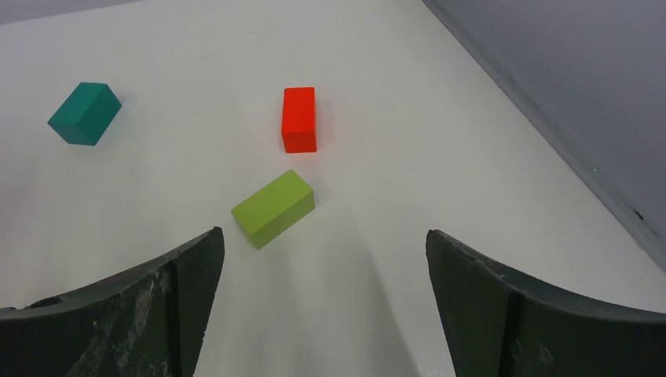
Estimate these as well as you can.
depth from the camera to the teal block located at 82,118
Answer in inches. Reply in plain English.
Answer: Looking through the camera, the teal block located at 82,118 is about 10.6 inches away.
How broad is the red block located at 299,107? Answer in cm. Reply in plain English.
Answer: A grasp on the red block located at 299,107 requires a jaw opening of about 2.5 centimetres.
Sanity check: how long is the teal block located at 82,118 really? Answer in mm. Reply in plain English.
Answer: Measured end to end, the teal block located at 82,118 is approximately 57 millimetres.
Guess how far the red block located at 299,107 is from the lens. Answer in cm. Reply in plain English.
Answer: From the viewpoint of this photo, the red block located at 299,107 is 26.6 centimetres away.
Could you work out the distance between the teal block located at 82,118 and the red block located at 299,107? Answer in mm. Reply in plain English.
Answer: The vector from the teal block located at 82,118 to the red block located at 299,107 has a length of 175 millimetres.
